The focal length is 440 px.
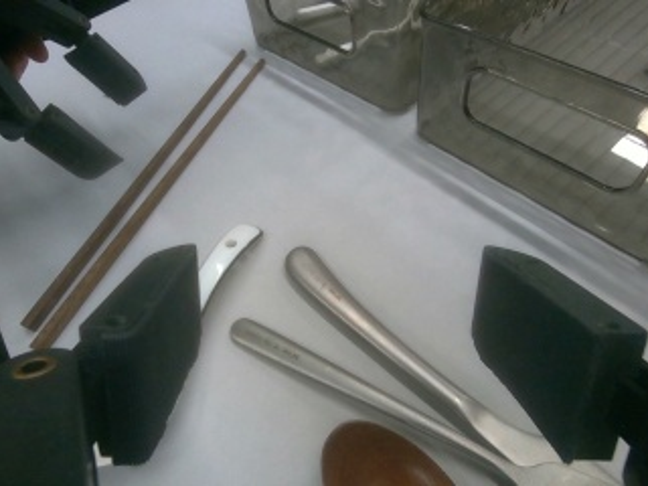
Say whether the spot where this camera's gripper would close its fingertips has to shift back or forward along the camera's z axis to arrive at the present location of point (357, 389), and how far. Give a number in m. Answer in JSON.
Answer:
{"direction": "forward", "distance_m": 0.072}

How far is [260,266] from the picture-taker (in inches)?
9.02

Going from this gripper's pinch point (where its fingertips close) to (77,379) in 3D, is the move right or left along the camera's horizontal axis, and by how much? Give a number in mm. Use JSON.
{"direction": "left", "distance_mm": 36}

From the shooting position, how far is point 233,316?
214 mm

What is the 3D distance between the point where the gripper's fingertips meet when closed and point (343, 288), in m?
0.103

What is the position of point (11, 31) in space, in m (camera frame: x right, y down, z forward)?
(-0.163, -0.110, 0.218)

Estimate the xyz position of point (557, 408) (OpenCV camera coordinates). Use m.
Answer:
(0.040, 0.029, 0.079)

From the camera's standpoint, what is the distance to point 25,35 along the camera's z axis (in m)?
0.223

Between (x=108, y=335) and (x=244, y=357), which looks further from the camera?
(x=244, y=357)

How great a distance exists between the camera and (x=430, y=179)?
0.251 metres

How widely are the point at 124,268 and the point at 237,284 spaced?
2.68 inches

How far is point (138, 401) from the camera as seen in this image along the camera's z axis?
66 mm

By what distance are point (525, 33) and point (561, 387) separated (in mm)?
296

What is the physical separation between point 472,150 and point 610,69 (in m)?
0.122

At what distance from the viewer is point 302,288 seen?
21.7 centimetres

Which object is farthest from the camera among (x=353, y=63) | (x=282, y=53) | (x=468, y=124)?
(x=282, y=53)

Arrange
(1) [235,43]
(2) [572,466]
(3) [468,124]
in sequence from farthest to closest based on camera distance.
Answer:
(1) [235,43], (3) [468,124], (2) [572,466]

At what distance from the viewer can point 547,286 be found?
0.083 metres

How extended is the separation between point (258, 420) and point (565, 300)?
14.3cm

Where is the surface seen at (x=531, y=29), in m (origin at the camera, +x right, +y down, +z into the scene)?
(0.140, -0.145, 0.306)

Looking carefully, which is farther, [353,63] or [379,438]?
[353,63]

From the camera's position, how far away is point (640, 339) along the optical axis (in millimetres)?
69

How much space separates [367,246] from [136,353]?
174 mm

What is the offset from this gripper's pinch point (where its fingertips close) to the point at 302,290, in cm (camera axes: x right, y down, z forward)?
(-1.3, 1.7, 10.4)

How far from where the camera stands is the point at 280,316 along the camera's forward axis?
0.212 meters

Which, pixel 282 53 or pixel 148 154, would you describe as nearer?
pixel 148 154
